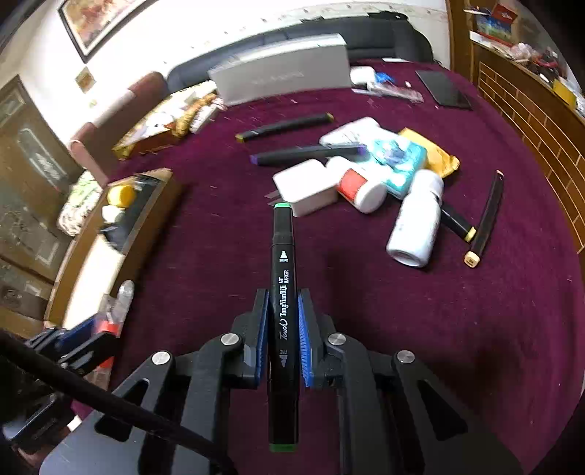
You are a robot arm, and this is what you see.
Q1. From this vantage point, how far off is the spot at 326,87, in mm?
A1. Around 369 millimeters.

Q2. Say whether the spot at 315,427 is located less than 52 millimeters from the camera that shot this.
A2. No.

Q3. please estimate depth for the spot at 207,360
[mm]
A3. Around 66 millimeters.

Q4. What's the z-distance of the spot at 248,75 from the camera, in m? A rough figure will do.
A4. Around 0.37 meters.

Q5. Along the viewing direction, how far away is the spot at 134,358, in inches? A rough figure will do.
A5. Around 7 inches.

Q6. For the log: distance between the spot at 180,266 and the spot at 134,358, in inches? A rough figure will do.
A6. Around 5 inches.

